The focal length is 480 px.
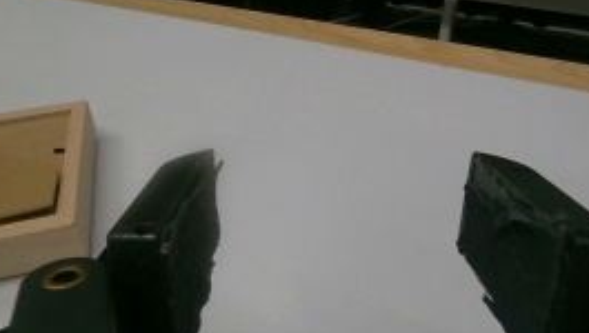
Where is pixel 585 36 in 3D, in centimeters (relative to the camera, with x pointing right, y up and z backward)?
(115.8, 51.7, -191.4)

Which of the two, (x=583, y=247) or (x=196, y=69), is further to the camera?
(x=196, y=69)

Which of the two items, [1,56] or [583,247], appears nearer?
[583,247]

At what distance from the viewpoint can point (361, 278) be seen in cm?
23.1

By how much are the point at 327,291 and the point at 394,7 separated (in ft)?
6.635

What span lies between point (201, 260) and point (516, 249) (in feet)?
0.177

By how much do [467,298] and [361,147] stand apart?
0.125m

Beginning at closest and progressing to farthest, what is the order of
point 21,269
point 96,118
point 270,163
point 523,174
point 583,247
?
point 583,247, point 523,174, point 21,269, point 270,163, point 96,118

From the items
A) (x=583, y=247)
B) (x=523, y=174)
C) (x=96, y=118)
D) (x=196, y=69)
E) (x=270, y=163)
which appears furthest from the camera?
(x=196, y=69)

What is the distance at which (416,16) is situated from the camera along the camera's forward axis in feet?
6.654

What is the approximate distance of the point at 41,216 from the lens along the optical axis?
23.7cm

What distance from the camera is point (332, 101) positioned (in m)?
0.366

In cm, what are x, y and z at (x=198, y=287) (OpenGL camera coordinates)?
(-1.7, -2.1, -8.5)

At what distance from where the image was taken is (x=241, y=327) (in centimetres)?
21.2

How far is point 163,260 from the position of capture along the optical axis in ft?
0.226

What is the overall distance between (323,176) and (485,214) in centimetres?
20.4

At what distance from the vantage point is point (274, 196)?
0.917 feet

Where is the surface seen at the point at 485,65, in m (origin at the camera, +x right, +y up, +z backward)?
(0.176, 0.093, -0.446)

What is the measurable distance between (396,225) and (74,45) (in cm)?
36.3

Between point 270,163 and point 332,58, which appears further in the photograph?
point 332,58

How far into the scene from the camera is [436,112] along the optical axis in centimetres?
35.0

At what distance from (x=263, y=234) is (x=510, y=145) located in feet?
0.577

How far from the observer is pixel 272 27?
53.3 cm
